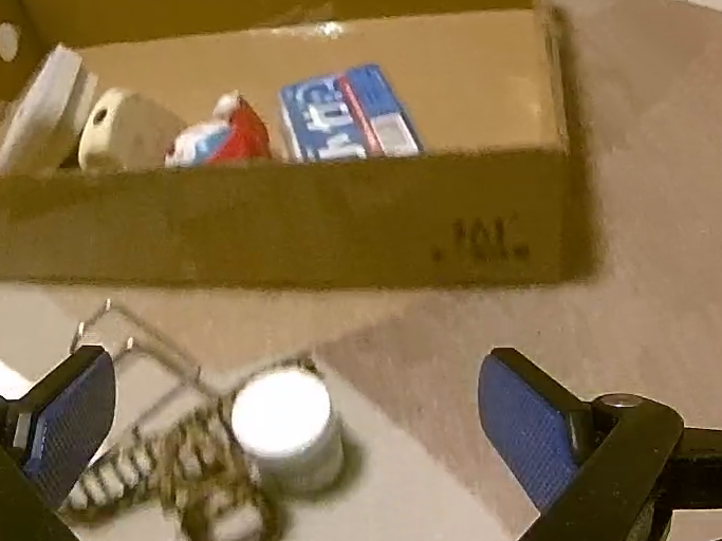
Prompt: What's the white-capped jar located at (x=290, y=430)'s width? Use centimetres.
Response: 3.1 centimetres

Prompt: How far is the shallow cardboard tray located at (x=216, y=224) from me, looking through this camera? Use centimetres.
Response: 29.6 centimetres

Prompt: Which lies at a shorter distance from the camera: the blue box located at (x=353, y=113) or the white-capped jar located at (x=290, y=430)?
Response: the white-capped jar

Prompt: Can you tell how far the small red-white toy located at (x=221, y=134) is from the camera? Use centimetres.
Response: 32.8 centimetres

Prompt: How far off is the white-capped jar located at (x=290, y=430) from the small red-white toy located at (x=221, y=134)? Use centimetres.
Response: 14.0 centimetres

